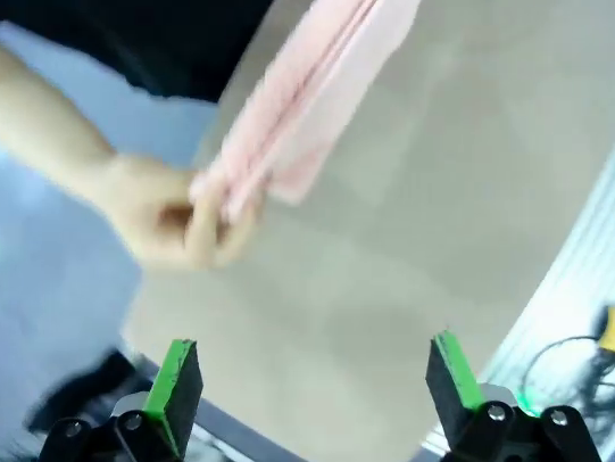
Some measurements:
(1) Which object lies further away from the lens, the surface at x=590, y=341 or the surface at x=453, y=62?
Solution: surface at x=590, y=341
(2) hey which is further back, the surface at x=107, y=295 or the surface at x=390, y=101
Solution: surface at x=107, y=295
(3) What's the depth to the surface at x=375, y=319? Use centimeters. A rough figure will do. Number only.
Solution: 64
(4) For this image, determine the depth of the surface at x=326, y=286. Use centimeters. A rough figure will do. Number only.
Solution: 65
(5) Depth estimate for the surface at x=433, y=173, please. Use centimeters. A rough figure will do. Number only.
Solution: 59
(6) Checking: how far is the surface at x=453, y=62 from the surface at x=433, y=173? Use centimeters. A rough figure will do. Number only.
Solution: 18
